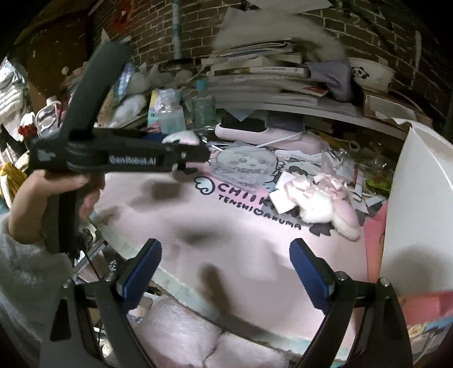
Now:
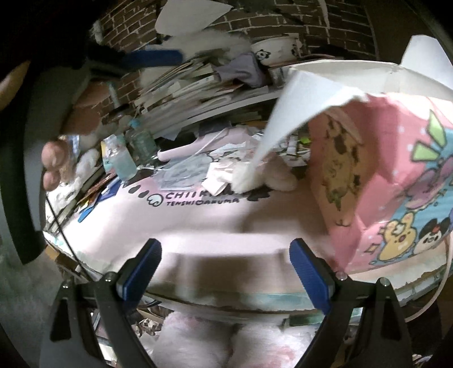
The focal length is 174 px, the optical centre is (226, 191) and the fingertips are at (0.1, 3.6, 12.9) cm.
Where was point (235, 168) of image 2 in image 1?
[313, 194]
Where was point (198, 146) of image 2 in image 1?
[265, 138]
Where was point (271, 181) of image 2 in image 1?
[339, 221]
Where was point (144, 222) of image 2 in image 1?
[186, 209]
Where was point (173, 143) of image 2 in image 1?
[237, 123]
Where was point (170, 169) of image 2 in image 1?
[227, 151]
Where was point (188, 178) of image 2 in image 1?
[248, 172]
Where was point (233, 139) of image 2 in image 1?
[304, 147]
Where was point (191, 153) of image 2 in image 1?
[255, 142]
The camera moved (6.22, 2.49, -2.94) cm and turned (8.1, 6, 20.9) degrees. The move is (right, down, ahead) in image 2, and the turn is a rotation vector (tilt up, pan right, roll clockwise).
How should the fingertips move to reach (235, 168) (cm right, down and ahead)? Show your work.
In image 1: (313, 194)
Lens distortion: too large to triangulate
Depth by eye: about 20.4 cm
Right of the camera = (x - centre x) * depth / focal length = (235 - 226) * 20.4 / 174 = 1.1 cm
Down from the camera = (y - centre y) * depth / focal length = (168 - 191) * 20.4 / 174 = -2.7 cm
From the fingertips = (right, down, depth) - fingertips = (1.1, -2.7, 20.4) - (0.1, 3.6, 12.9) = (1.0, -6.3, 7.5) cm
If I closed now, would that point be between the fingertips? no
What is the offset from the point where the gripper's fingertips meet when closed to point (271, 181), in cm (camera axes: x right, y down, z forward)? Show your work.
In image 1: (339, 221)
Lens distortion: too large to triangulate
Depth by eye: about 19.5 cm
Right of the camera: about 5.2 cm
Down from the camera: about -1.2 cm
From the fingertips = (right, down, depth) - fingertips = (5.2, -1.2, 19.5) - (0.1, 3.6, 12.9) = (5.1, -4.8, 6.6) cm
If I closed now, would that point be between the fingertips? no
